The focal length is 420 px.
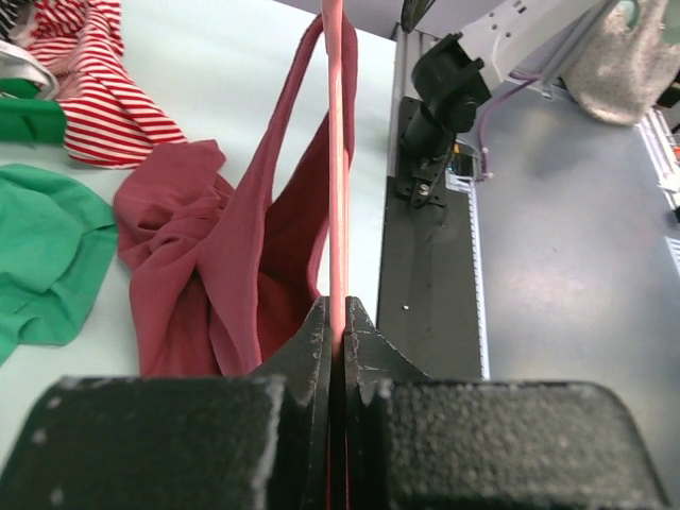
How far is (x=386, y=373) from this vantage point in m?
0.081

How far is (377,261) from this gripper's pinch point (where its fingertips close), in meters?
0.331

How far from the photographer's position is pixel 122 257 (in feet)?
1.260

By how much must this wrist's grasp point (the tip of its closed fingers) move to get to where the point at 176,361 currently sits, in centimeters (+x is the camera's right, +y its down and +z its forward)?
(-13.6, 6.8, 19.2)

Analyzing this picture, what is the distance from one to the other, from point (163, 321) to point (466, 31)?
0.434 metres

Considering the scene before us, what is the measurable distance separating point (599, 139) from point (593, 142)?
2.2 centimetres

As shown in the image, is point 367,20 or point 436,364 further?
point 367,20

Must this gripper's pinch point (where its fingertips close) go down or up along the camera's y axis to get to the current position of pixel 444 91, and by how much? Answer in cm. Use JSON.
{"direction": "up", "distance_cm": 20.3}

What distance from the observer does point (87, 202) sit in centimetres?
40.1

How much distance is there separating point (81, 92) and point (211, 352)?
0.939 feet

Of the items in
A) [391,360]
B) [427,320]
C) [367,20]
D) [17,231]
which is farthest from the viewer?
[367,20]

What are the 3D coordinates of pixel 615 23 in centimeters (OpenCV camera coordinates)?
(44.8, -38.6, 67.7)

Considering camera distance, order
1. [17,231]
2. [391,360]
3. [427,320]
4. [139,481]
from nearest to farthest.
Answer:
[139,481], [391,360], [17,231], [427,320]

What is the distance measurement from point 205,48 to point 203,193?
28.0 centimetres

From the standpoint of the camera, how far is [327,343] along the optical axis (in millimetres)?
102

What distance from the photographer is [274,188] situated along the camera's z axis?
1.609ft

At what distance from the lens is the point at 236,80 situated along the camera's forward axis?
1.851ft

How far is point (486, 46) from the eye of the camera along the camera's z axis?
0.444 meters

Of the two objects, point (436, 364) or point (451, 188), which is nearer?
point (436, 364)

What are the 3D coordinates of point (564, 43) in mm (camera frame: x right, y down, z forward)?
(390, -380, 725)

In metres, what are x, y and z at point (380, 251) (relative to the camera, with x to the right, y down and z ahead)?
(0.044, -0.008, 0.486)

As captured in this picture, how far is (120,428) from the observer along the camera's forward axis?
0.105ft

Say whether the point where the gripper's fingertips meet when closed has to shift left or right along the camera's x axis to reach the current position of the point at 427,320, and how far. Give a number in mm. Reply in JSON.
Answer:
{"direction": "right", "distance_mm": 93}

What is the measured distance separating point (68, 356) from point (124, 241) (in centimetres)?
11.2

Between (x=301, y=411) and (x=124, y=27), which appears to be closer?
(x=301, y=411)

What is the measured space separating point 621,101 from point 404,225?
0.540 m

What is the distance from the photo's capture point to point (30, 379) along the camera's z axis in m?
0.326
